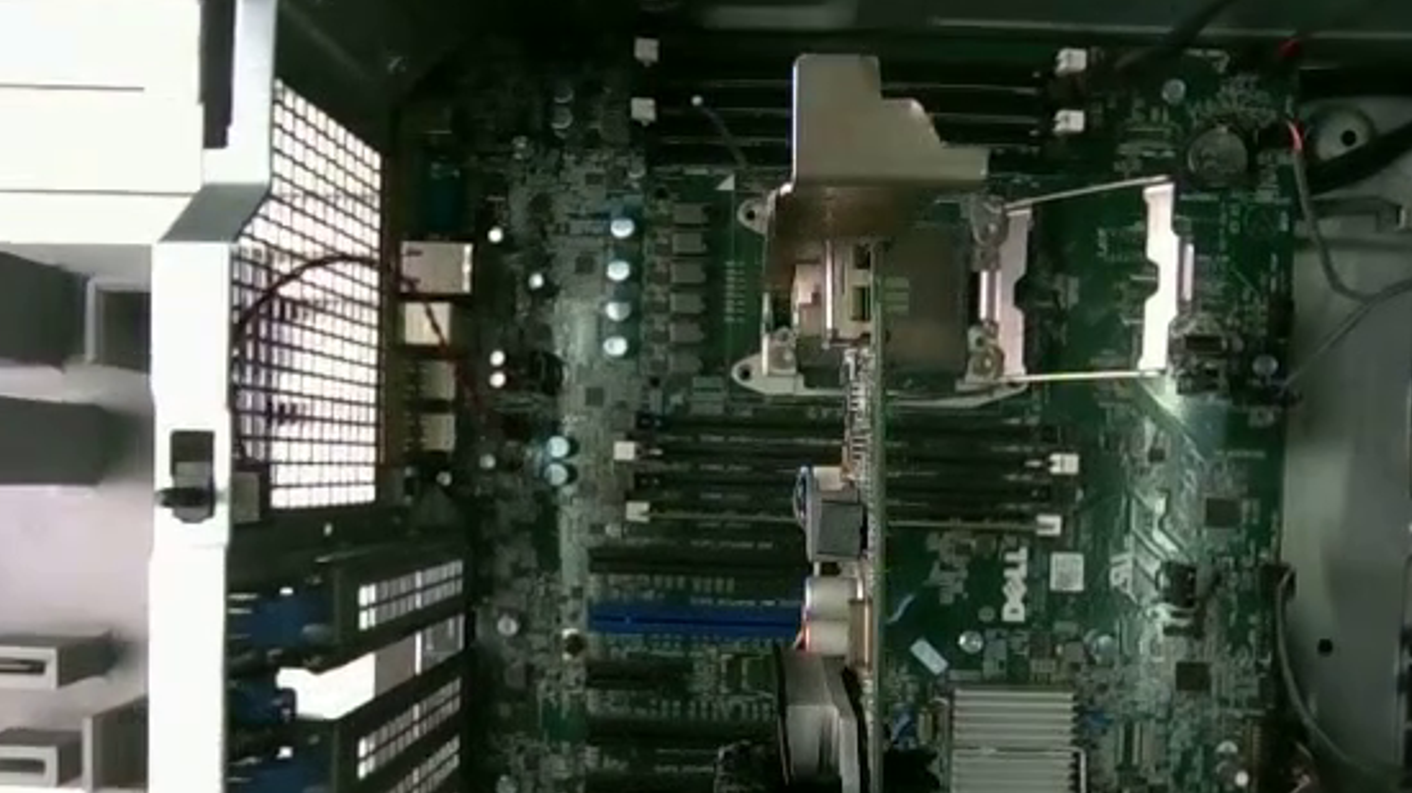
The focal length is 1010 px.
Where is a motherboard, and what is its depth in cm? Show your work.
Position in the image: (1059, 355)
Edge pixels: (418, 446), (1280, 471)
Span in the image = sqrt((1280 - 418)^2 + (471 - 446)^2) = 862 px
Physical span ≈ 29.8 cm
Depth = focal length * physical span / span in the image = 1010 * 29.8 / 862 = 34.9 cm
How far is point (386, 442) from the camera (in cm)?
32.6
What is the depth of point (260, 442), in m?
0.243
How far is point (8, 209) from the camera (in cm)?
38.6
